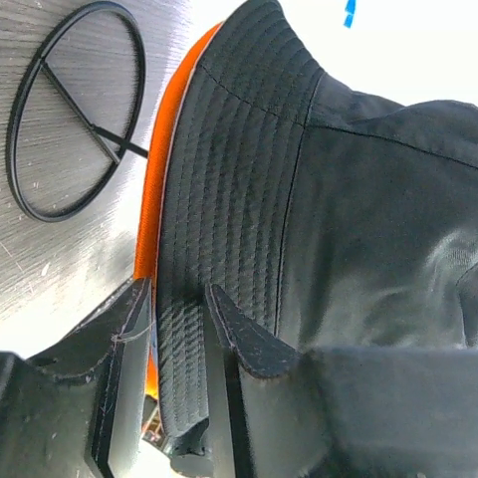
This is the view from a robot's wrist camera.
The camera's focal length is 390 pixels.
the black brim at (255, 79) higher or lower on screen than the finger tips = higher
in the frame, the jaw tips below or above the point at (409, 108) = below
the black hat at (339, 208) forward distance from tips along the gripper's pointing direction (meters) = 0.034
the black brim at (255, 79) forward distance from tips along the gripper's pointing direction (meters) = 0.080
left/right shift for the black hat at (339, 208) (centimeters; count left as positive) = -6.9
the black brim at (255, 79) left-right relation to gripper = right
